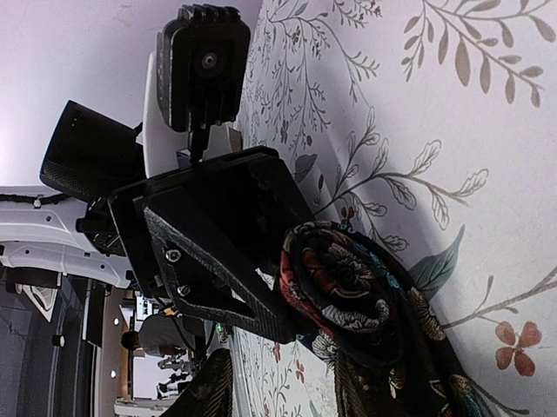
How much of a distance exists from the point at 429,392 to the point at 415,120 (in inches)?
3.26

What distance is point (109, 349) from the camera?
3.809 meters

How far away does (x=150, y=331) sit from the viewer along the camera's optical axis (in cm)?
224.2

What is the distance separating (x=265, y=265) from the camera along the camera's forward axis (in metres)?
0.161

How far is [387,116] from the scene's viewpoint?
0.332 ft

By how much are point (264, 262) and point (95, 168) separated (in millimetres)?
125

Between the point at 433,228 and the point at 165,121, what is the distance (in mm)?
113

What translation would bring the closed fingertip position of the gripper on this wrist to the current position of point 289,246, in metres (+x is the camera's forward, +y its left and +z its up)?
(0.003, -0.002, 0.039)

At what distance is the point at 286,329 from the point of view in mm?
92

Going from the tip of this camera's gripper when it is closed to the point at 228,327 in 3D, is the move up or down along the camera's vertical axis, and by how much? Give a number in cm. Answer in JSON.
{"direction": "down", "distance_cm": 11.6}

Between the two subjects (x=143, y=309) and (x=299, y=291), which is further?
(x=143, y=309)

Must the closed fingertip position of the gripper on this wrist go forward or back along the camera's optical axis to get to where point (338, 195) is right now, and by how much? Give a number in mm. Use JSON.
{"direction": "forward", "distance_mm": 42}

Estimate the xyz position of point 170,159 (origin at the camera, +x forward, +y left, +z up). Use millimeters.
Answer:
(147, 57, 25)

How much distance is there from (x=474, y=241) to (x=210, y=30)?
11.4 centimetres

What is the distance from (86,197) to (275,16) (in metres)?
0.241

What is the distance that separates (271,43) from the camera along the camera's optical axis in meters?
0.264

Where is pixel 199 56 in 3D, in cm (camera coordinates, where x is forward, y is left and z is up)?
(10.5, 3.2, 6.0)

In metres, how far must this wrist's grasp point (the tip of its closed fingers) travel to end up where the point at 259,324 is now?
0.016

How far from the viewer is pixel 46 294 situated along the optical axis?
9.568 feet

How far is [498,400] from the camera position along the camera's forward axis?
4.8cm

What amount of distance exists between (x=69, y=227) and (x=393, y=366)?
10.54 inches

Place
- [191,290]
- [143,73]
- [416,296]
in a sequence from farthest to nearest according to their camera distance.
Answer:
1. [143,73]
2. [191,290]
3. [416,296]

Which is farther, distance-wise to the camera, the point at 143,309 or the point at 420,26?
the point at 143,309

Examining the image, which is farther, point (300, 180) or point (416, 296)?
point (300, 180)

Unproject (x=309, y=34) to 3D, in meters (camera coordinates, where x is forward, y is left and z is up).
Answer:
(0.175, -0.020, 0.115)

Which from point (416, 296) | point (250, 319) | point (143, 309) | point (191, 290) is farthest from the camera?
point (143, 309)

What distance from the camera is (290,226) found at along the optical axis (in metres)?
0.130
